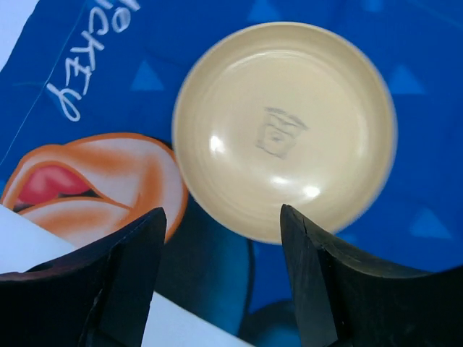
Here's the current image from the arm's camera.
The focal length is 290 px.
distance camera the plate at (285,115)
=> about 27.8 cm
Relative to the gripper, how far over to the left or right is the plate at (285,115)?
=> right 5.7 cm
